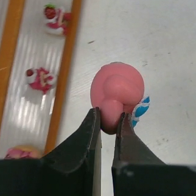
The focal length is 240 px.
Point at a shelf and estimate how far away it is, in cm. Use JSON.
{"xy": [69, 56], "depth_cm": 44.3}
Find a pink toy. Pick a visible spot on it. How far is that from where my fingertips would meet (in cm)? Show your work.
Where the fingertips would meet: pixel (110, 116), depth ~ 14.9 cm
Pink toy: pixel (118, 87), depth ~ 14.0 cm
Forward = object depth - fingertip depth = 14.0 - 14.9 = -0.9 cm
Right of the fingertips ~ 0.5 cm
Down from the fingertips ~ -1.8 cm
Straight-line distance = sqrt(forward**2 + right**2 + down**2) = sqrt((-0.9)**2 + 0.5**2 + (-1.8)**2) = 2.1 cm
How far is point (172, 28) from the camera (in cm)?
46.2
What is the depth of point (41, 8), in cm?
46.2
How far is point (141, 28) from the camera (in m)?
0.463
